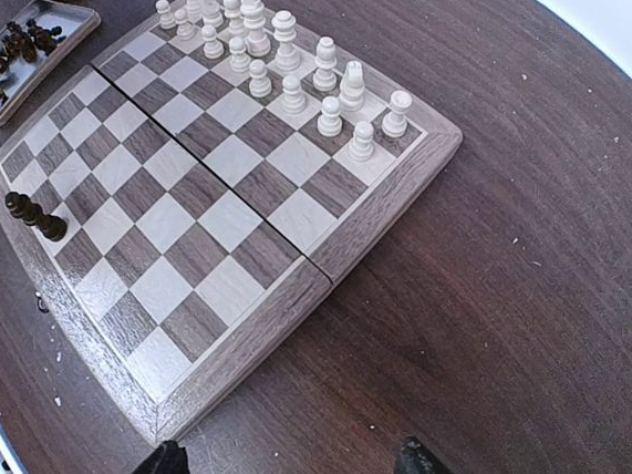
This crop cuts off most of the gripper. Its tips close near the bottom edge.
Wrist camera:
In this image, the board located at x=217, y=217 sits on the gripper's left.
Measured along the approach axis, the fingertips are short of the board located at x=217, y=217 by 6 inches.
